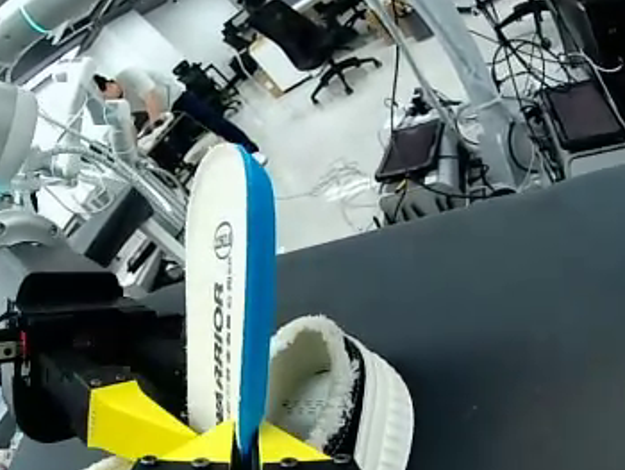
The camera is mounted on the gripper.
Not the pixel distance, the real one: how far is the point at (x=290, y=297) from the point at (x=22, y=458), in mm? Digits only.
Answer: 515
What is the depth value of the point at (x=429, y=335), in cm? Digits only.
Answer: 18.4
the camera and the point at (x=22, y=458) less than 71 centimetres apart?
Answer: yep
